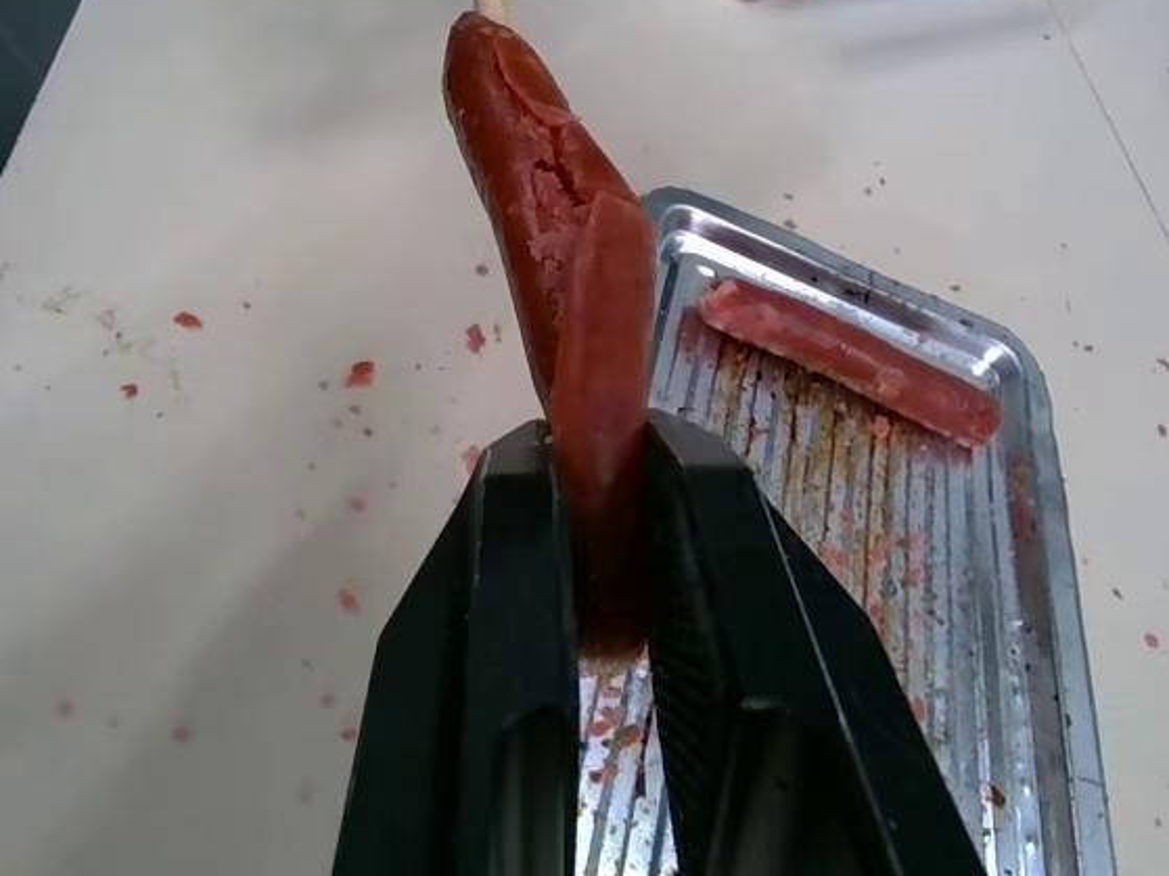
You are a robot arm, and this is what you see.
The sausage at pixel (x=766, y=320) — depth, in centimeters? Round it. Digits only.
22
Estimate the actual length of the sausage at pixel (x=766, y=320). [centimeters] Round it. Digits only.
9
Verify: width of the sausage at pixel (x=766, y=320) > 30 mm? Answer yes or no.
no
